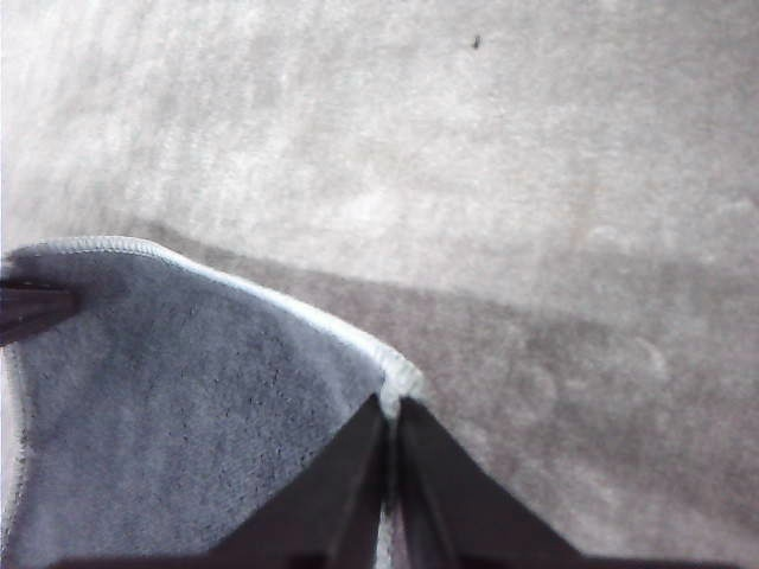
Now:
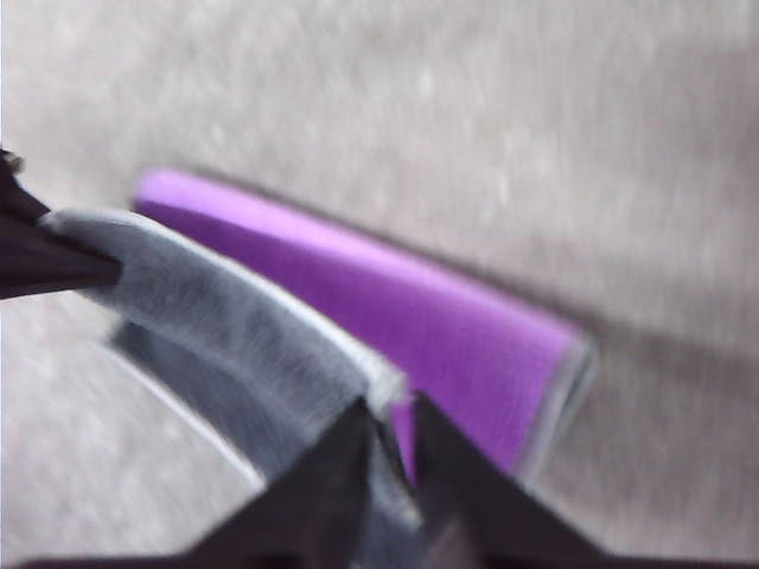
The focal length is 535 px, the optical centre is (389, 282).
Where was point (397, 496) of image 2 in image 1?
moved
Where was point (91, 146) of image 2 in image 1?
out of view
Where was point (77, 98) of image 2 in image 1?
out of view
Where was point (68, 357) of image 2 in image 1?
out of view
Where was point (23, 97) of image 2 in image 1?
out of view
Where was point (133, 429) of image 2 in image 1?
out of view
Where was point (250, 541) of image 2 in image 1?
on the gripper
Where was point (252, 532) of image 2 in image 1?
on the gripper
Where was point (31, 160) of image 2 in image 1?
out of view
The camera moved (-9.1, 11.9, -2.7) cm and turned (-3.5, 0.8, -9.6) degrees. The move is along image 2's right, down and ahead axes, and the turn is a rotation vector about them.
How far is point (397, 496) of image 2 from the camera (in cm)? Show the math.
Same point in image 1: it moved, so can't triangulate
Estimated depth ≈ 11.7 cm
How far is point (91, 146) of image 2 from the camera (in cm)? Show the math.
Same point in image 1: out of view, so can't triangulate
Estimated depth ≈ 37.3 cm
